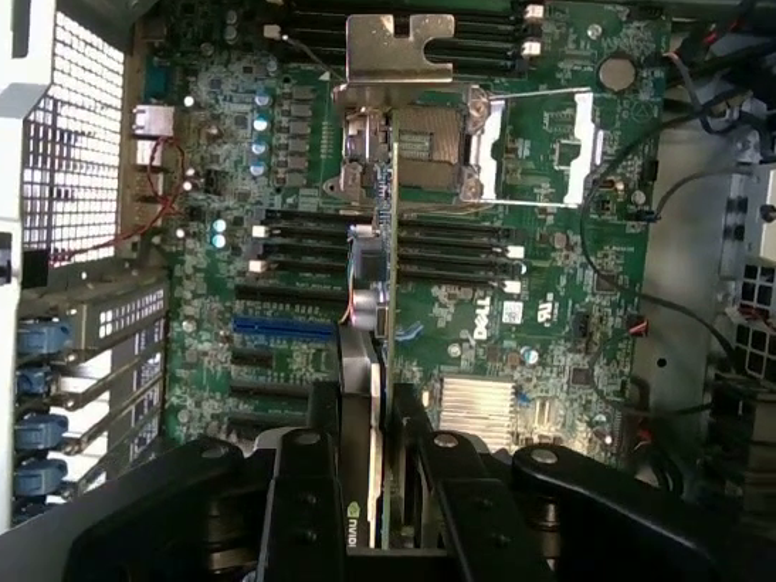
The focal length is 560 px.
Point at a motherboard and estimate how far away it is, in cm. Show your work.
Pixel: (502, 315)
Edges: (141, 208), (576, 229)
Size in pixels = sqrt((576 - 141)**2 + (229 - 208)**2) = 436 px
Actual size ~ 25.7 cm
Distance = focal length * actual size / size in pixels = 560 * 25.7 / 436 = 33.0 cm
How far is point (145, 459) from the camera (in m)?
0.333
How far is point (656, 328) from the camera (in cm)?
34.2
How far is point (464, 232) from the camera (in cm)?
32.9
